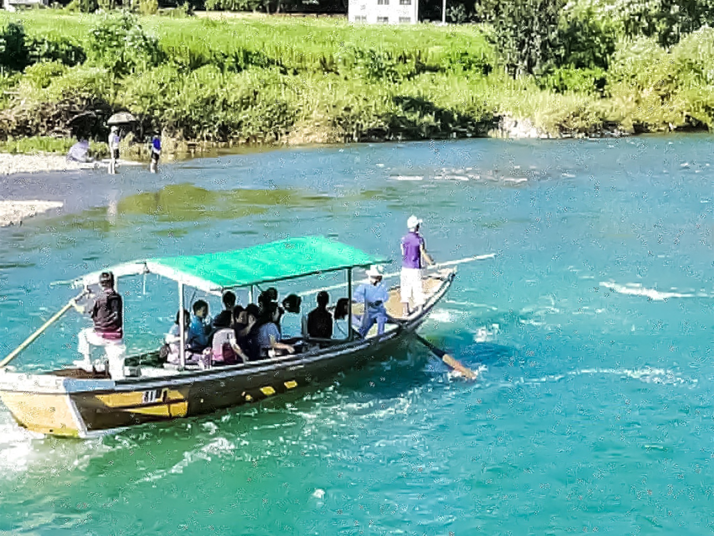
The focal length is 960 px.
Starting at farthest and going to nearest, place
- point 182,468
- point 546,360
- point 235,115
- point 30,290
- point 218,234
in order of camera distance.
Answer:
point 235,115 → point 218,234 → point 30,290 → point 546,360 → point 182,468

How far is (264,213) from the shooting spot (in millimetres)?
34625

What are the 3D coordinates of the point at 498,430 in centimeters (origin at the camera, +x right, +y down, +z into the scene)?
(230, 264, 1554)

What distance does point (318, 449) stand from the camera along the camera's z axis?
1470 centimetres

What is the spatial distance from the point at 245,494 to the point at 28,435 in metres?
3.69

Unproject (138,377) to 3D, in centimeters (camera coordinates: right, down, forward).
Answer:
(-326, 163, 1431)

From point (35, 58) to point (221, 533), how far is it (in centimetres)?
5504

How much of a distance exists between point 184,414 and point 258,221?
18.6m

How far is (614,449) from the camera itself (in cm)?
1490

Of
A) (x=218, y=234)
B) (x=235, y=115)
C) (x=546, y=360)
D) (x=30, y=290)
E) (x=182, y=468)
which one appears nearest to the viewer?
(x=182, y=468)

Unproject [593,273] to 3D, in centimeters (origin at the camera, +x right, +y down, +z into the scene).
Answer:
(635, 15, 2573)

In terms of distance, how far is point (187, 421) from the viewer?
15.1 m

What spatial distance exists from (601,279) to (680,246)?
5.07 m

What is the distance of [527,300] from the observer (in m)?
23.2

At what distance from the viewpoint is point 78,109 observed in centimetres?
5331

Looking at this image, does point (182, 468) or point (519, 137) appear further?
point (519, 137)

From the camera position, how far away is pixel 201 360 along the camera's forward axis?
50.3 feet

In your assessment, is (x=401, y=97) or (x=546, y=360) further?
(x=401, y=97)

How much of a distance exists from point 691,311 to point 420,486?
11.0m

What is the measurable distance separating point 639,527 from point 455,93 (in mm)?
54203

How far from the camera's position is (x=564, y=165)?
46250 mm

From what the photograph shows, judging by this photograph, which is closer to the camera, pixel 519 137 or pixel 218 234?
pixel 218 234

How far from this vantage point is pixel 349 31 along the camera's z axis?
77750 mm
